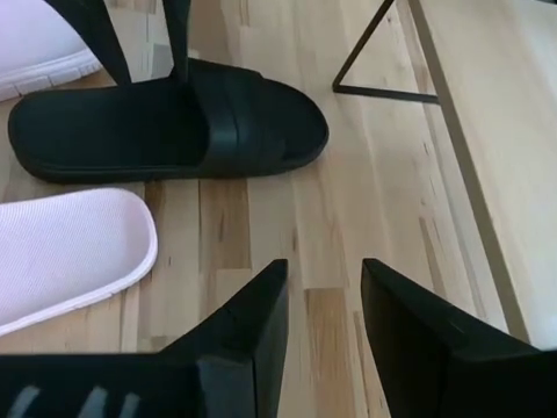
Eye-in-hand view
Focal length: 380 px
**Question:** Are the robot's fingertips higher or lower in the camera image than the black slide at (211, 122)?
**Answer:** Lower.

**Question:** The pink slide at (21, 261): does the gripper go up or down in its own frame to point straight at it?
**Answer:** Down.

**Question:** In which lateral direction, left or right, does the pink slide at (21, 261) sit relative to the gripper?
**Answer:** Left.

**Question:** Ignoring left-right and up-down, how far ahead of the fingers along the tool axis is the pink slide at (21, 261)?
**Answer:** 4.8 inches.

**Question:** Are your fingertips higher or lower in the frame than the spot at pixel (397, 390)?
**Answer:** Higher.

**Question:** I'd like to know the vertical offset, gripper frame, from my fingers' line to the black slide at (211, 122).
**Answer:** 0.7 inches up.

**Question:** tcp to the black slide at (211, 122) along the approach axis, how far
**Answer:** 7.7 inches.

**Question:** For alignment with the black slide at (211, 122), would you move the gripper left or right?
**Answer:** Left.

